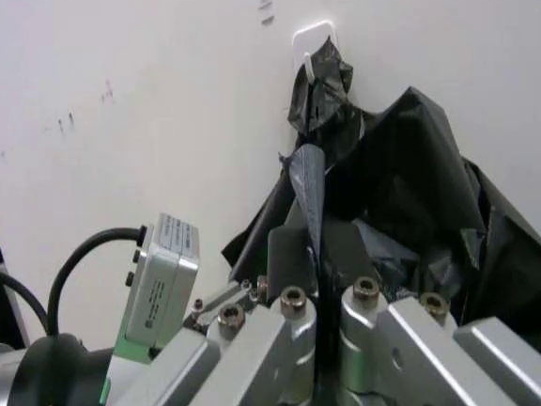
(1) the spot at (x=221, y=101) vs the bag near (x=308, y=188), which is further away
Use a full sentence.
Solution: When the spot at (x=221, y=101) and the bag near (x=308, y=188) are compared by camera distance, the farther is the spot at (x=221, y=101).
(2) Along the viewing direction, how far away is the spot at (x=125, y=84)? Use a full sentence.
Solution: The estimated depth of the spot at (x=125, y=84) from the camera is 42.8 centimetres.
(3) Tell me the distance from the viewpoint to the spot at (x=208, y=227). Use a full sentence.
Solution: The camera sees the spot at (x=208, y=227) at a depth of 40.8 centimetres.
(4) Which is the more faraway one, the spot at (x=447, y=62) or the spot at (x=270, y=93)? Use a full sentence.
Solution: Out of the spot at (x=447, y=62) and the spot at (x=270, y=93), the one further from the camera is the spot at (x=270, y=93).
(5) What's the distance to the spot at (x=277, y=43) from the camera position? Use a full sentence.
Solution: The camera sees the spot at (x=277, y=43) at a depth of 33.3 centimetres.
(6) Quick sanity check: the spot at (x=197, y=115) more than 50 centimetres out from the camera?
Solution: no
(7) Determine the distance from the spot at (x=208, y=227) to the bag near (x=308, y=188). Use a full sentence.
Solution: The spot at (x=208, y=227) and the bag near (x=308, y=188) sit about 30.0 centimetres from each other.
